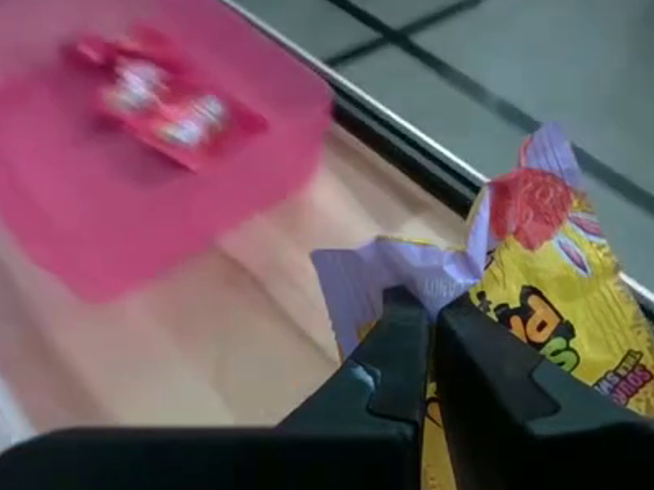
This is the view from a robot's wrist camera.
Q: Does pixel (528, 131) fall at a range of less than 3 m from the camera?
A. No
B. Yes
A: B. Yes
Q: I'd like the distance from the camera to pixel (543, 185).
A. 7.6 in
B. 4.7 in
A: B. 4.7 in
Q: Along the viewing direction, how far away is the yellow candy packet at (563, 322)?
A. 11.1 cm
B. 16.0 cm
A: A. 11.1 cm
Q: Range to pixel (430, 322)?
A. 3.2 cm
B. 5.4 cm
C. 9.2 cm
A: C. 9.2 cm
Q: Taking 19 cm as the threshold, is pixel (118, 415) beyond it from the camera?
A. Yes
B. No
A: A. Yes
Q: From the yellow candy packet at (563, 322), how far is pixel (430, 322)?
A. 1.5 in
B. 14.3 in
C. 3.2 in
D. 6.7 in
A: A. 1.5 in
